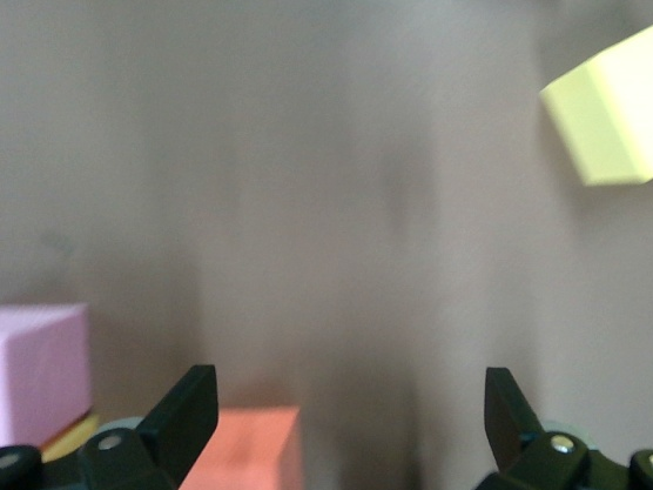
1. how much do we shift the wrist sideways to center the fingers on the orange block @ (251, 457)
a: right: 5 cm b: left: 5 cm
b
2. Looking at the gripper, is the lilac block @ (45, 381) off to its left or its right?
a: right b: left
b
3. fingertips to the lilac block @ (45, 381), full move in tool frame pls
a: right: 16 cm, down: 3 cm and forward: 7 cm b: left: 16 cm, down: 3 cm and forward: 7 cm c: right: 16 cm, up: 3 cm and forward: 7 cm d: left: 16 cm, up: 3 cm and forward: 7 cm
b
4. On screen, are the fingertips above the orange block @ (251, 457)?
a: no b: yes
b
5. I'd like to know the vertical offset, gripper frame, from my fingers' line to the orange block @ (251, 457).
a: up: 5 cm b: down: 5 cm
b
